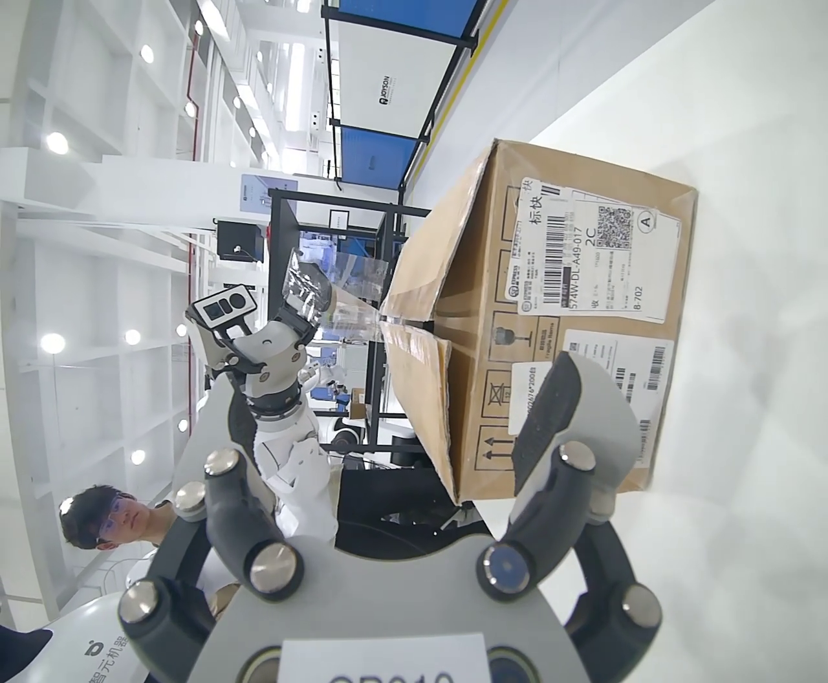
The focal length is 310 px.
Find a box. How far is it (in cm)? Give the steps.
Pixel: (464, 383)
Edge pixels: (499, 497), (558, 151)
Span in pixels = sqrt((558 - 499)**2 + (497 - 151)**2) = 351 px
Actual span ~ 23.5 cm
Distance from the camera = focal length * actual span / span in pixels = 310 * 23.5 / 351 = 20.8 cm
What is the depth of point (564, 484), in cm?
6.9
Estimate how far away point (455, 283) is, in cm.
24.1
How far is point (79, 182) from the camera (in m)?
3.18
